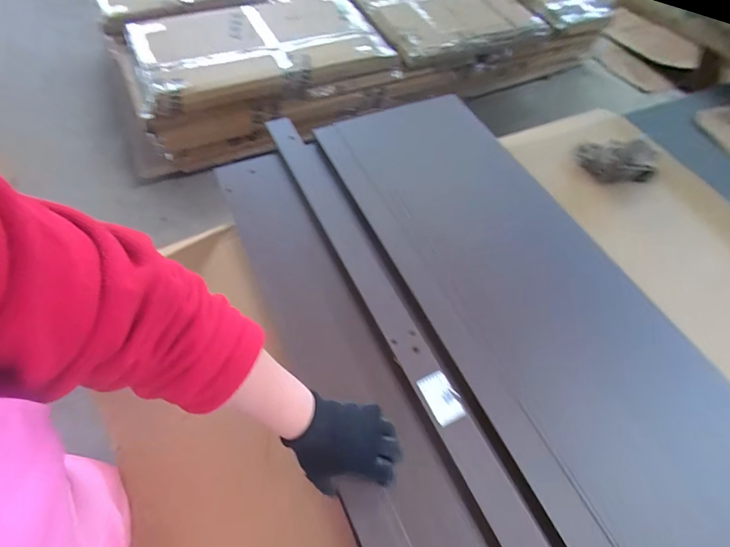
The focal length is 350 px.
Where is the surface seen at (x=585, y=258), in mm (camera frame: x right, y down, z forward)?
(431, -29, 688)

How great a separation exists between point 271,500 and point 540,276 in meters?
0.664

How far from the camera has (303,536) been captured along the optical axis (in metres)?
0.563

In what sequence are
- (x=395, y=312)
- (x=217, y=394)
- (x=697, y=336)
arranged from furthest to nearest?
(x=697, y=336)
(x=395, y=312)
(x=217, y=394)

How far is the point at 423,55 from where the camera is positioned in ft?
5.930

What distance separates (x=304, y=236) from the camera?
652 millimetres

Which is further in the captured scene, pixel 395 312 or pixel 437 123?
pixel 437 123

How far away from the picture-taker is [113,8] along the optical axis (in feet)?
5.139

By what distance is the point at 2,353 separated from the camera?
0.590 ft

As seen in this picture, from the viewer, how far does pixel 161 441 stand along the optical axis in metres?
0.597

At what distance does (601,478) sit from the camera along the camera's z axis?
0.685 meters

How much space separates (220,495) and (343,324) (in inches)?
13.71

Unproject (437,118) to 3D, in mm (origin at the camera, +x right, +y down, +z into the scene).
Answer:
(178, -382, 871)

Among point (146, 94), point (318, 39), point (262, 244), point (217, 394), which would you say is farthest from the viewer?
point (318, 39)

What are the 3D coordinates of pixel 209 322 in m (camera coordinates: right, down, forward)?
(-0.127, 0.040, 0.288)

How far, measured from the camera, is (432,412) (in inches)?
18.57

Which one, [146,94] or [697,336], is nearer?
[697,336]

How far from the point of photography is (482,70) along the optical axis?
2183 millimetres

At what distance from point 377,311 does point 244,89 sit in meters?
1.402

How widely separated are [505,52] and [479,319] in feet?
6.803

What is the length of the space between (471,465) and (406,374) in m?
0.139

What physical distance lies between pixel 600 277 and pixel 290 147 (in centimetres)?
67.0

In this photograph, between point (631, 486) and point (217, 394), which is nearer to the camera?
point (217, 394)
